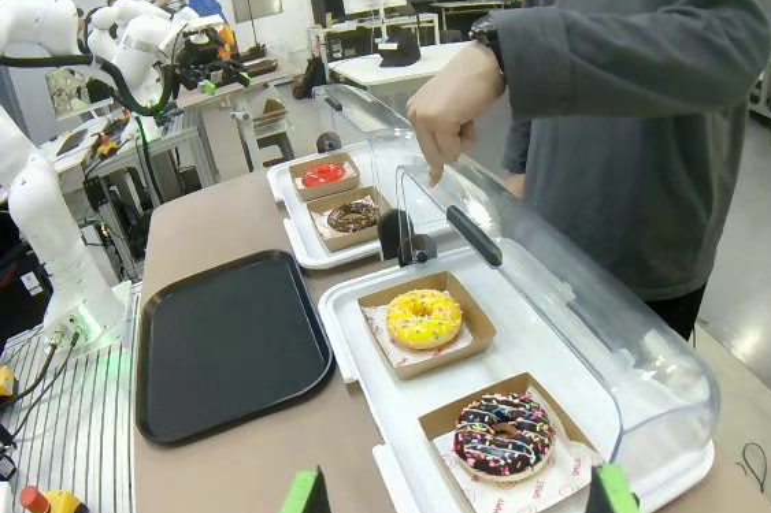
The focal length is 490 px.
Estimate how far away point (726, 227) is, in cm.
226.9
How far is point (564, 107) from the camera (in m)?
0.383
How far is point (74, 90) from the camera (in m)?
2.950
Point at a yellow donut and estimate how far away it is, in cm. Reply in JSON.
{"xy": [425, 318], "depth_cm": 58.2}
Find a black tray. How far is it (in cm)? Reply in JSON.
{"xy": [233, 335], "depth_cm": 64.2}
